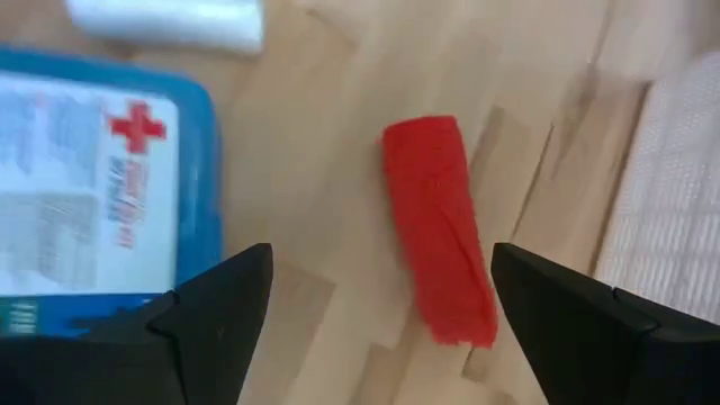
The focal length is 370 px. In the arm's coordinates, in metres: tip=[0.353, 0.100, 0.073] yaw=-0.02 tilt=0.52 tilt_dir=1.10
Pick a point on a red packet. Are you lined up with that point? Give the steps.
Red packet: pixel (438, 262)
Going straight down, the gripper lands at: (340, 255)
Error right in the image: about 0.046 m
Error up in the image: about -0.004 m
Image right, in the arm's axes = (cos(yaw), sin(yaw)) = (cos(-0.02), sin(-0.02)) = (1.000, -0.020)
Image up, in the arm's axes = (-sin(yaw), cos(yaw)) = (0.020, 1.000)
Move = error right * image right + error up * image up = 0.046 * (1.000, -0.020) + (-0.004) * (0.020, 1.000) = (0.046, -0.005) m
Target = tip + move = (0.353, 0.100) + (0.046, -0.005) = (0.399, 0.095) m
Length of the move = sqrt(0.046^2 + (-0.005)^2) = 0.046 m
Lined up (within 0.02 m)? 0.046 >= 0.02, so no
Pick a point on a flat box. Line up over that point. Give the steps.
Flat box: pixel (97, 192)
Going straight down, the gripper lands at: (340, 255)
Error right in the image: about -0.093 m
Error up in the image: about 0.023 m
Image right, in the arm's axes = (cos(yaw), sin(yaw)) = (cos(-0.02), sin(-0.02)) = (1.000, -0.020)
Image up, in the arm's axes = (-sin(yaw), cos(yaw)) = (0.020, 1.000)
Move = error right * image right + error up * image up = -0.093 * (1.000, -0.020) + 0.023 * (0.020, 1.000) = (-0.093, 0.025) m
Target = tip + move = (0.353, 0.100) + (-0.093, 0.025) = (0.260, 0.125) m
Length of the move = sqrt((-0.093)^2 + 0.025^2) = 0.096 m
Lined up already (within 0.02 m)? 0.096 >= 0.02, so no
